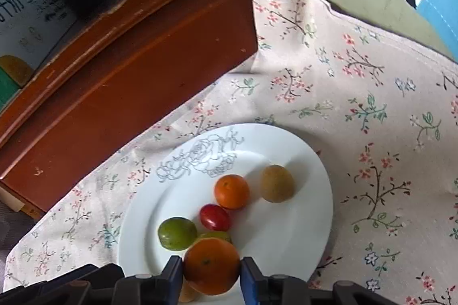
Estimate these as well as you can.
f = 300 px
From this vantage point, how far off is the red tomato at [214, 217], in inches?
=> 9.4 inches
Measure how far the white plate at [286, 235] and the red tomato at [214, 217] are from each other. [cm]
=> 5.9 centimeters
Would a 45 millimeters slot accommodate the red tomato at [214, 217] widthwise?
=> yes
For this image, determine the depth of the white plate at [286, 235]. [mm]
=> 216 millimeters
